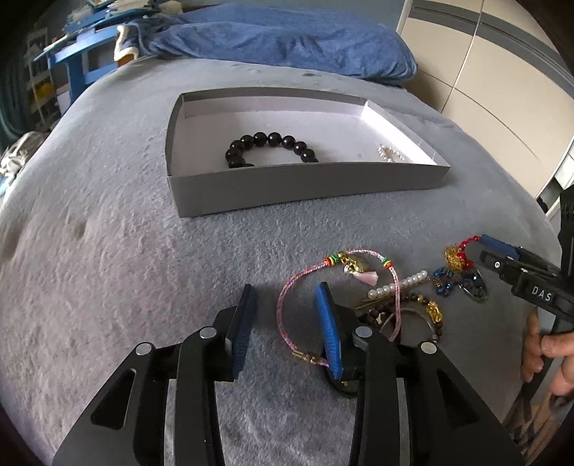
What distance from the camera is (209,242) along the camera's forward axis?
0.131 metres

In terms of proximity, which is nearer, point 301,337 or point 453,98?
point 301,337

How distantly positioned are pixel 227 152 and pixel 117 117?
243 millimetres

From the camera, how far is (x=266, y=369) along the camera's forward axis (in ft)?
0.301

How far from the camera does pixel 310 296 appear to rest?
4.74 inches

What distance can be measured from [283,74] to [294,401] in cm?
64.0

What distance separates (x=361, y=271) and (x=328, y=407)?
3.27 inches

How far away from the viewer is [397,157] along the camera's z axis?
0.779ft

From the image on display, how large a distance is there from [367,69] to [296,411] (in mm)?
1081

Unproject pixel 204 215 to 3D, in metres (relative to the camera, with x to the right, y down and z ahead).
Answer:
(-0.056, -0.014, 0.142)

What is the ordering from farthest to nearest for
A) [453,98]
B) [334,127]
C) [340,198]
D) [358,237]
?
[453,98] > [334,127] > [340,198] > [358,237]

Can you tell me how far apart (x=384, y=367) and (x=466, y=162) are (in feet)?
1.682

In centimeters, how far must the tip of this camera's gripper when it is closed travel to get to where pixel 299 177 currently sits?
7.5

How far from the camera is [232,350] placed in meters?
0.069

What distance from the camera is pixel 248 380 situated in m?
0.087

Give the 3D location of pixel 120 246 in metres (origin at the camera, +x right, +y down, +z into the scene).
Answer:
(-0.110, 0.006, 0.116)

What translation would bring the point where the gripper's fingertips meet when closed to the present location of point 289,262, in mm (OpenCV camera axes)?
(2, -19, 1)

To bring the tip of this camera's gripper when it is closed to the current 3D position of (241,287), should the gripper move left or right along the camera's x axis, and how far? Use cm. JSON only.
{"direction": "left", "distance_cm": 2.5}

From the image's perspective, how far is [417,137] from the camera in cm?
24.0

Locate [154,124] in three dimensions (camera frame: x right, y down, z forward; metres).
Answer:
(-0.169, -0.144, 0.218)

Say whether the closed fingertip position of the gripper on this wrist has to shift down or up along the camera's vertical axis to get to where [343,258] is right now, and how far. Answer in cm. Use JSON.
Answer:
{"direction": "up", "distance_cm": 2.1}

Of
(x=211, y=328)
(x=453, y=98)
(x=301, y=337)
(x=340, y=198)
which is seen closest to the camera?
(x=211, y=328)

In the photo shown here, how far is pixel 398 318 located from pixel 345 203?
0.322 ft

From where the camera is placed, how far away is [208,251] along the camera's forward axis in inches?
5.00

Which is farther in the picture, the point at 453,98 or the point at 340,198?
the point at 453,98

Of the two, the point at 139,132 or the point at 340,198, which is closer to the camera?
the point at 340,198

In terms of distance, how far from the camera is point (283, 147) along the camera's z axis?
0.683ft
